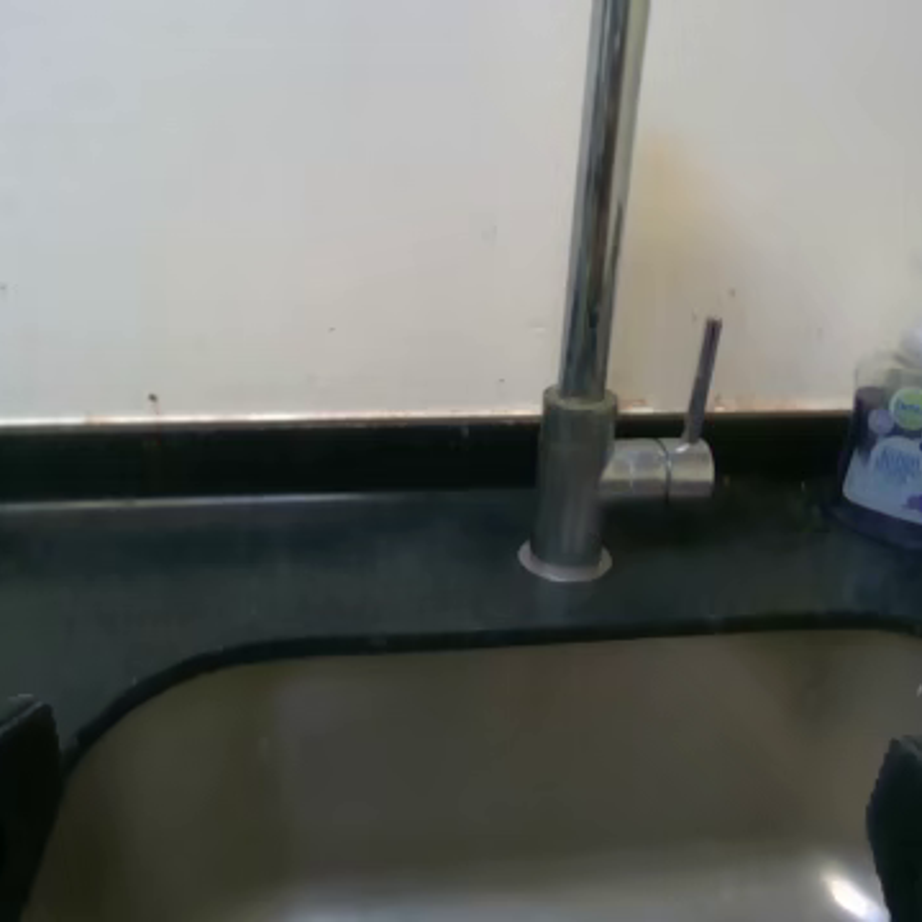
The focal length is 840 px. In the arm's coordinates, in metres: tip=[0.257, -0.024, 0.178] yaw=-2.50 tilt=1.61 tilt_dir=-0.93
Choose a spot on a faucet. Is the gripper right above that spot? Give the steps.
Faucet: at (592, 283)
Spot straight below the gripper: below the picture
Offset right in the picture ≈ 0.052 m
Offset up in the picture ≈ 0.310 m
Picture right, in the arm's axes = (cos(yaw), sin(yaw)) = (cos(-2.50), sin(-2.50)) = (-0.801, -0.598)
Picture up, in the arm's axes = (-sin(yaw), cos(yaw)) = (0.598, -0.801)
Move = offset right · picture right + offset up · picture up = 0.052 · (-0.801, -0.598) + 0.310 · (0.598, -0.801) = (0.144, -0.279) m
Target = tip + move = (0.257, -0.024) + (0.144, -0.279) = (0.401, -0.303) m
Distance to move = √(0.144² + (-0.279)²) = 0.314 m
Lined up (within 0.02 m)? 0.314 ≥ 0.02, so no
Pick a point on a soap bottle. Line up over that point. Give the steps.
Soap bottle: at (918, 436)
Spot straight below the gripper: below the picture
Offset right in the picture ≈ 0.238 m
Offset up in the picture ≈ 0.348 m
Picture right, in the arm's axes = (cos(yaw), sin(yaw)) = (cos(-2.50), sin(-2.50)) = (-0.801, -0.598)
Picture up, in the arm's axes = (-sin(yaw), cos(yaw)) = (0.598, -0.801)
Move = offset right · picture right + offset up · picture up = 0.238 · (-0.801, -0.598) + 0.348 · (0.598, -0.801) = (0.017, -0.421) m
Target = tip + move = (0.257, -0.024) + (0.017, -0.421) = (0.274, -0.445) m
Distance to move = √(0.017² + (-0.421)²) = 0.421 m
Already lined up (within 0.02 m)? 0.421 ≥ 0.02, so no
